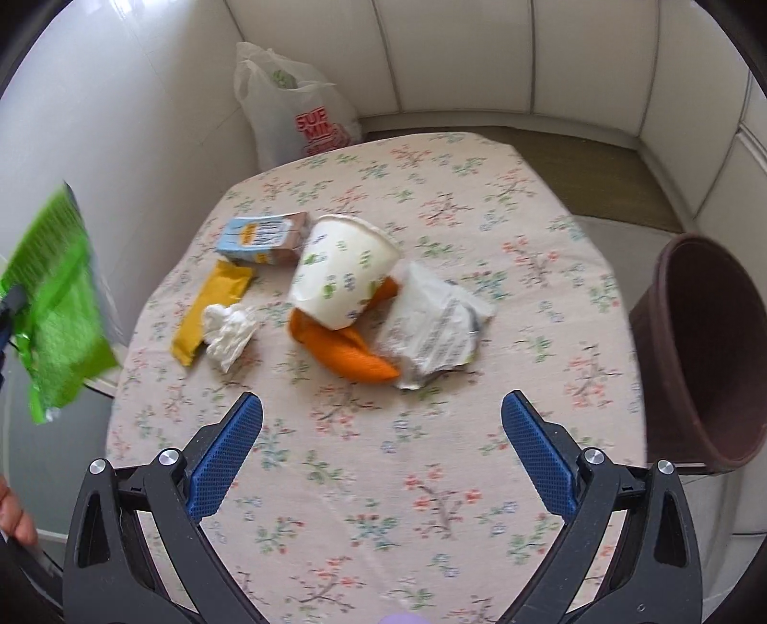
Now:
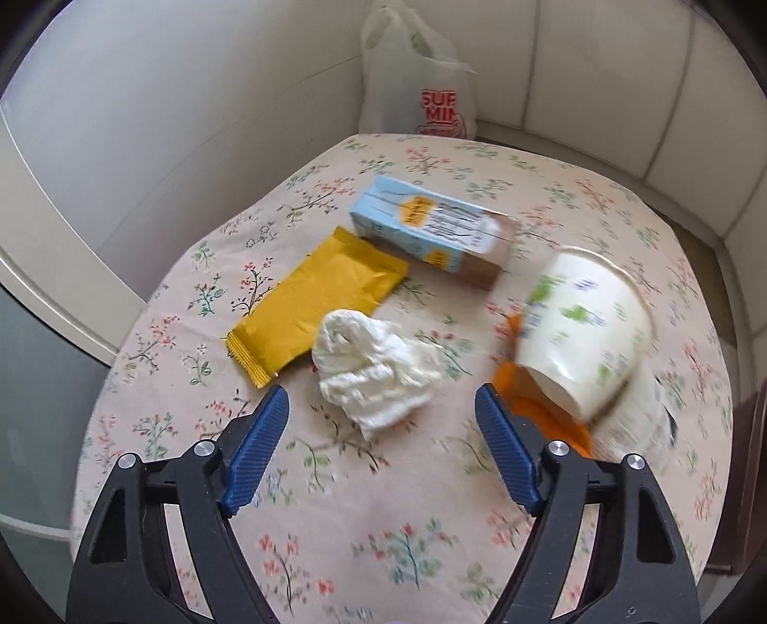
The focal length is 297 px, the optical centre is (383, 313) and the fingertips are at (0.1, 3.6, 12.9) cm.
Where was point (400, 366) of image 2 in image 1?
[236, 325]
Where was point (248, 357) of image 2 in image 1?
[181, 353]
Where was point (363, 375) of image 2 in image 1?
[221, 336]
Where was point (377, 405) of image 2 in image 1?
[230, 350]
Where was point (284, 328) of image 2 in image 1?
[193, 329]
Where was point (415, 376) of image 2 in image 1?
[243, 327]
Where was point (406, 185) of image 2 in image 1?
[243, 219]
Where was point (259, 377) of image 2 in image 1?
[186, 360]
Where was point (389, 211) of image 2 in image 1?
[234, 240]
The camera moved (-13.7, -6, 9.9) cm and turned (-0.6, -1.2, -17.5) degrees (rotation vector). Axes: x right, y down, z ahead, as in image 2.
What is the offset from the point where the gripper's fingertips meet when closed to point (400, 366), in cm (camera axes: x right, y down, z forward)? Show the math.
Match in image 1: (236, 325)
Lens distortion: too large to triangulate
Depth by eye ≈ 16.3 cm
Right of the camera = (x − centre x) × depth / focal length = (400 − 383) × 16.3 / 297 = 0.9 cm
Down from the camera = (y − centre y) × depth / focal length = (366 − 313) × 16.3 / 297 = 2.9 cm
From the fingertips = (right, down, depth) − fingertips = (0.9, 2.9, 16.3) − (0.1, 3.6, 12.9) = (0.8, -0.7, 3.4) cm
Between the fingers? no
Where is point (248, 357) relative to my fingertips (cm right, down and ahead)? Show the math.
Match in image 1: (181, 353)
Lens distortion: too large to triangulate
Depth by eye ≈ 19.0 cm
Right of the camera ≈ -9.4 cm
Down from the camera ≈ 3.1 cm
From the fingertips = (right, down, depth) − fingertips = (-9.4, 3.1, 19.0) − (0.1, 3.6, 12.9) = (-9.5, -0.5, 6.1) cm
Between the fingers? no
